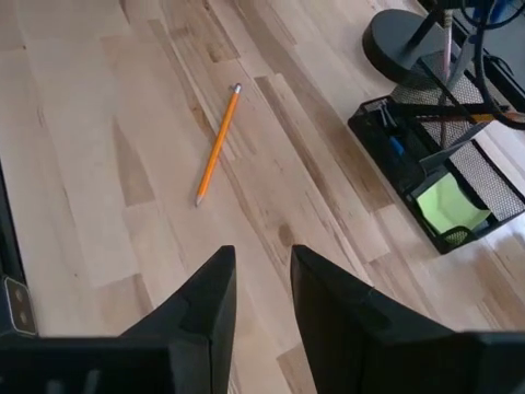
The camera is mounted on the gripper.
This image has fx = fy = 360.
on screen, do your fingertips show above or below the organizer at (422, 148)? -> Below.
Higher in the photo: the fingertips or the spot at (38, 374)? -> The fingertips.
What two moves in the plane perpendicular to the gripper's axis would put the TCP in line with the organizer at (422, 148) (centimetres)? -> 22.5 cm to the right / 4.3 cm down.
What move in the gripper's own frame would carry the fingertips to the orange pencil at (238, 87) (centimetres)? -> 0.5 cm to the left / 2.7 cm up / 39.2 cm forward.
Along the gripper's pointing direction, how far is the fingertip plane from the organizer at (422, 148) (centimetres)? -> 34.5 cm.
